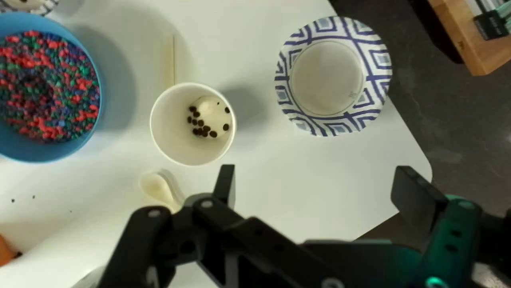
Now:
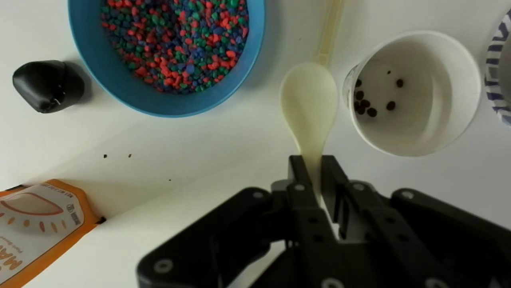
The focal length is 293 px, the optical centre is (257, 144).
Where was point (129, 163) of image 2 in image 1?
[35, 203]
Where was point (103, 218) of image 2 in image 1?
[20, 253]
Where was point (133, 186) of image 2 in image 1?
[42, 221]
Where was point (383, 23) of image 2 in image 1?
[208, 68]
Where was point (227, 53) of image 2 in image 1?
[90, 106]
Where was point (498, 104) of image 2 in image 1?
[290, 116]
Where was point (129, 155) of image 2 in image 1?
[33, 196]
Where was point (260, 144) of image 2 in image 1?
[137, 171]
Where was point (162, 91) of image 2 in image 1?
[44, 142]
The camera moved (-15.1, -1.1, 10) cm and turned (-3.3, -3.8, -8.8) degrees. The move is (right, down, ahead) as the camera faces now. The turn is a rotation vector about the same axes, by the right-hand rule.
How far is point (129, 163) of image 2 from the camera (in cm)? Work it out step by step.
In image 1: (35, 203)
Lens distortion: small
With the camera's turn undone = (35, 203) rotated by (3.3, 3.8, 8.8) degrees = (61, 152)
Parallax in x = 61 - 129 = -68 px
Pixels from centre = 61 - 257 = -196 px
Depth = (focal length · move right - pixels from centre · move ahead) / parallax = (293 · (-15.1) - (-196) · 10) / (-68) = (-4424.3 - (-1960)) / (-68) = -2464.3 / (-68) = 36.2 cm
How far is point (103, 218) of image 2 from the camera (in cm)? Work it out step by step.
In image 1: (20, 253)
Lens distortion: small
With the camera's turn undone = (20, 253) rotated by (3.3, 3.8, 8.8) degrees = (42, 196)
Parallax in x = 42 - 103 = -61 px
Pixels from centre = 42 - 257 = -215 px
Depth = (focal length · move right - pixels from centre · move ahead) / parallax = (293 · (-15.1) - (-215) · 10) / (-61) = (-4424.3 - (-2150)) / (-61) = -2274.3 / (-61) = 37.3 cm
